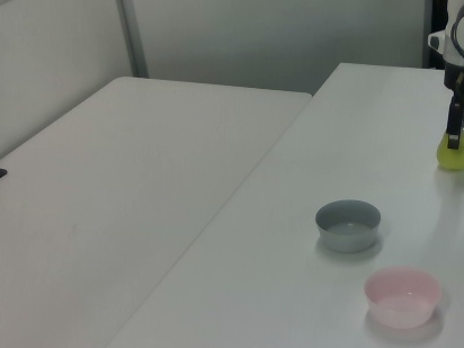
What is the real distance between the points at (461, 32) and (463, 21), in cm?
1.6
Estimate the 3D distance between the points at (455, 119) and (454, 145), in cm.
6.6
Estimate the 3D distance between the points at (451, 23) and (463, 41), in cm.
13.2
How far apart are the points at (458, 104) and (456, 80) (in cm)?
4.4
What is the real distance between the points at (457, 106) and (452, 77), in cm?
5.6
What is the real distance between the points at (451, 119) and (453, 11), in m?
0.195
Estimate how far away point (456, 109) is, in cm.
128.5
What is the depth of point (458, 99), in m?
1.304
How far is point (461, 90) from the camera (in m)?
1.291
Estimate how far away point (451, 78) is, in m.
1.289
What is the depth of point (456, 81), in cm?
128.5
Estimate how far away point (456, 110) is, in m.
1.286
